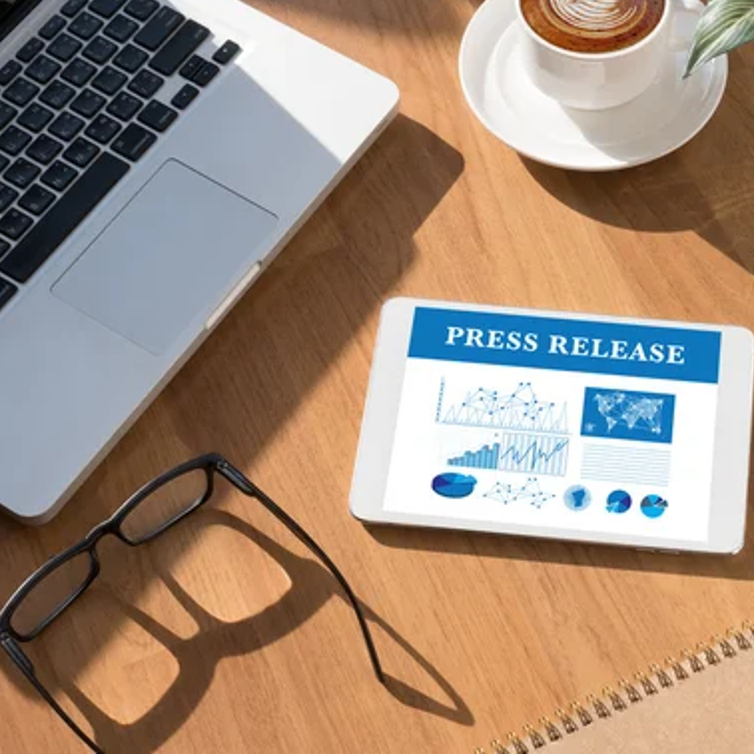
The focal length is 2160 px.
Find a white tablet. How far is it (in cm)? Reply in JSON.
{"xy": [557, 425], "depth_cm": 111.6}
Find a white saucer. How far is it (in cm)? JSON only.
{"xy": [569, 124], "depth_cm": 118.6}
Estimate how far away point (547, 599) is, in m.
1.093
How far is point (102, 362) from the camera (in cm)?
113.3
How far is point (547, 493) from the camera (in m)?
1.102
